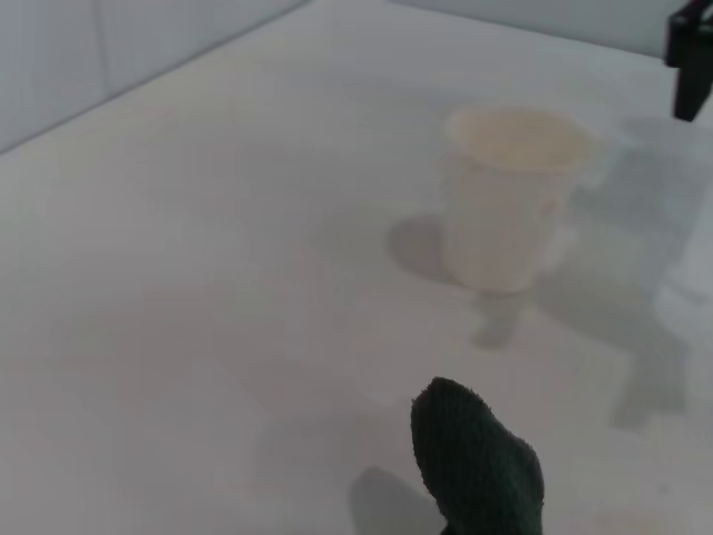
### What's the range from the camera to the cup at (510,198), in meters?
The cup at (510,198) is at a depth of 0.31 meters.

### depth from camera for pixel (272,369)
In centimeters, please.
Relative to the camera, pixel (272,369) sits at a depth of 30 centimeters.

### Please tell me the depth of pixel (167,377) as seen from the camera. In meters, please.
Pixel (167,377) has a depth from the camera of 0.29 meters.

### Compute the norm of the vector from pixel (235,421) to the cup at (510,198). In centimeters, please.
The real-world distance between pixel (235,421) and the cup at (510,198) is approximately 16 centimeters.

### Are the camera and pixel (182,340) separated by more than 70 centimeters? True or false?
false

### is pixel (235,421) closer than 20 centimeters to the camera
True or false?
false

